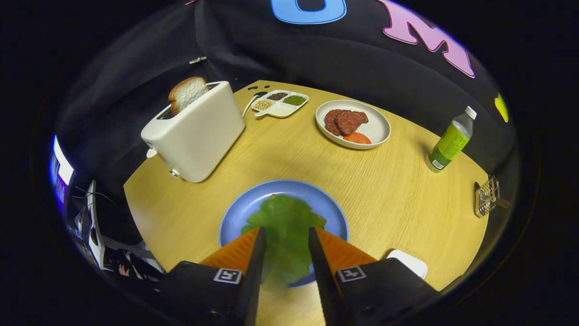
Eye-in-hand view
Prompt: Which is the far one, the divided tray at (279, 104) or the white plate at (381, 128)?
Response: the divided tray

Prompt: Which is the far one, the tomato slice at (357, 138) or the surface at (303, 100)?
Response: the surface at (303, 100)

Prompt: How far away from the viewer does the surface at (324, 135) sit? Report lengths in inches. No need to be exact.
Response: approx. 15 in

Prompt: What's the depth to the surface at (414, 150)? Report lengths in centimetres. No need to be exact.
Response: approx. 33 cm

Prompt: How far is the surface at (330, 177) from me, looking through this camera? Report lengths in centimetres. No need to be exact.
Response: approx. 31 cm

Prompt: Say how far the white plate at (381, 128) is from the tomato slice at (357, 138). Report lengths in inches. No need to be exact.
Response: approx. 4 in

